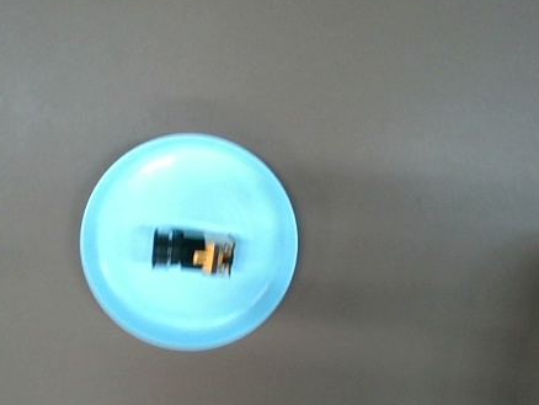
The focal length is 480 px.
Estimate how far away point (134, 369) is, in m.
0.451
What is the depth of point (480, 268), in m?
0.430
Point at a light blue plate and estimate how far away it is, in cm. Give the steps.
Position in the image: (202, 182)
Edges: (80, 242), (297, 242)
Apparent size = 297 - 80 = 217 px
Actual size ≈ 18.5 cm
Distance = focal length × actual size / apparent size = 480 × 18.5 / 217 = 40.9 cm
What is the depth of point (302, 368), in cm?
45.2
